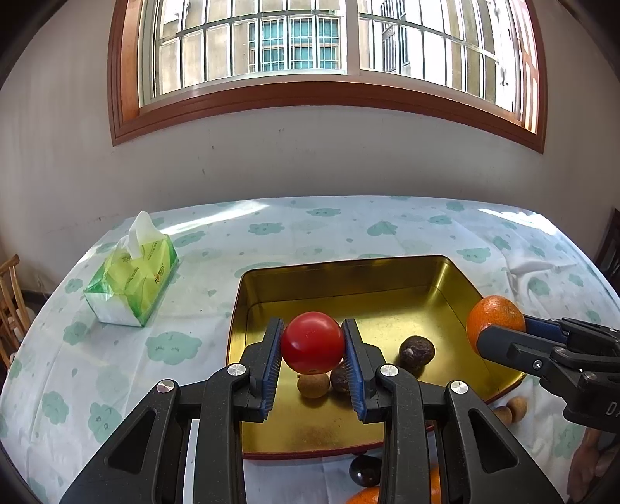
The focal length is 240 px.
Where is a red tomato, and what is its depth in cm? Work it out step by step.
Position in the image: (312, 342)
Edge pixels: (281, 343), (345, 343)
Apparent span = 345 - 281 = 64 px
Physical span: about 2.9 cm
Distance = focal length * physical span / apparent span = 240 * 2.9 / 64 = 10.9 cm
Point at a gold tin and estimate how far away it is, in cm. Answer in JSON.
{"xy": [349, 279], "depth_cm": 26.2}
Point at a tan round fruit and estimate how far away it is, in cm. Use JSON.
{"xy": [314, 384], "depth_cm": 16.7}
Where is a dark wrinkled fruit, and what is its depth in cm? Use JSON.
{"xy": [417, 351], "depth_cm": 18.4}
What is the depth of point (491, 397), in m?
0.11
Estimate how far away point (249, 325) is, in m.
0.24
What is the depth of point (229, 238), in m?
0.40
